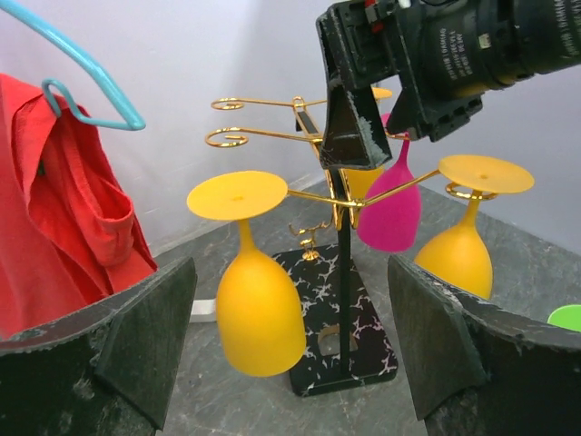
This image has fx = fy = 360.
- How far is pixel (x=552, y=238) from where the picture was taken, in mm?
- 663 mm
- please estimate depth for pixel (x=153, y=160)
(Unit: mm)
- 613 mm
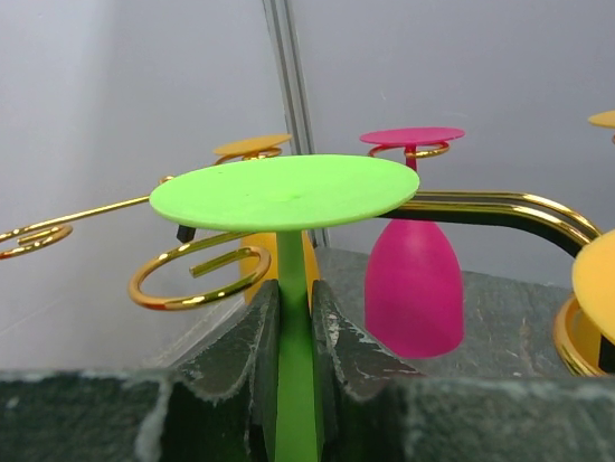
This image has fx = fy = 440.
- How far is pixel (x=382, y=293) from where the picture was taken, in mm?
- 332 mm
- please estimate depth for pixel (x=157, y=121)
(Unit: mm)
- 528 mm
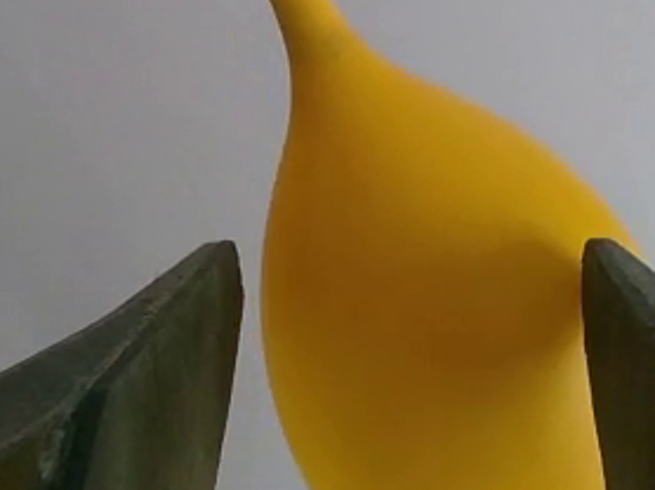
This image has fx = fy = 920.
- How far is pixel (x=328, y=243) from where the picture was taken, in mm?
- 148 mm
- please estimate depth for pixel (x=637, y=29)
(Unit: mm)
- 688 mm
